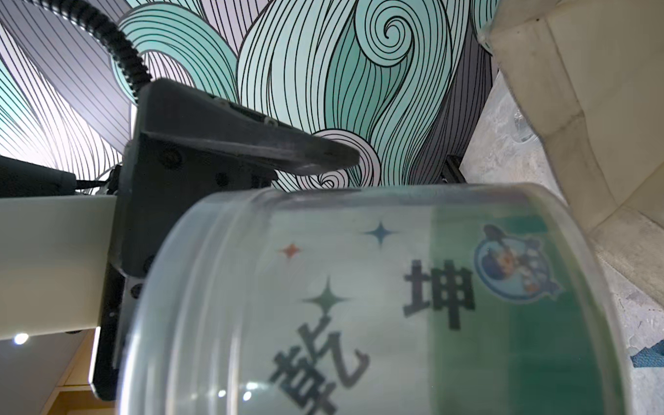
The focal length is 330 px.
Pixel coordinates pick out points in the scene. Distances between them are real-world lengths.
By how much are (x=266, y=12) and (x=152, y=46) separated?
180mm

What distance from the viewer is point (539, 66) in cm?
16.2

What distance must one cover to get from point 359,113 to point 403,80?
9.7cm

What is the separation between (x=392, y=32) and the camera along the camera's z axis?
1.826ft

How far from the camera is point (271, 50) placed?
573 mm

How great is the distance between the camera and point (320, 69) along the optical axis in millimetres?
589

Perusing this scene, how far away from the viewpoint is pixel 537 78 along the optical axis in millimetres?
163

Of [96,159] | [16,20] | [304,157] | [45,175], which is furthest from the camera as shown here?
[96,159]

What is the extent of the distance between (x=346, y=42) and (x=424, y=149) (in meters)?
0.246

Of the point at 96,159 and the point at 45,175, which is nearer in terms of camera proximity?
the point at 45,175

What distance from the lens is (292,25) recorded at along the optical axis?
1.818 feet

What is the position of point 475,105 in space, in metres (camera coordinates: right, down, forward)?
(0.288, -0.190, 0.624)

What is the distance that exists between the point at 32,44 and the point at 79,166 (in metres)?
0.176

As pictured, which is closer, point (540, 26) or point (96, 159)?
point (540, 26)

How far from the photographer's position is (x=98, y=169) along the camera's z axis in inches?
25.84

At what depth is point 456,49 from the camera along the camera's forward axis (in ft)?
1.867

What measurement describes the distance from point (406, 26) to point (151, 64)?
41.2 centimetres

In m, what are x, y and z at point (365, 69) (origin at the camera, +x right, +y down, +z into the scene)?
(0.064, -0.226, 0.589)

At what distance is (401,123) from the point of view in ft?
2.109

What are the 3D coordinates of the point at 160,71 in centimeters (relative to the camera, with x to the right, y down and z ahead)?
(-26.4, -20.2, 59.4)

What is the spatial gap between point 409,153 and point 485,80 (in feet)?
0.636

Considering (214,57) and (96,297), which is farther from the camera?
(214,57)

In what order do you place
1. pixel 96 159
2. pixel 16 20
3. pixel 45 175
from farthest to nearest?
pixel 96 159
pixel 16 20
pixel 45 175
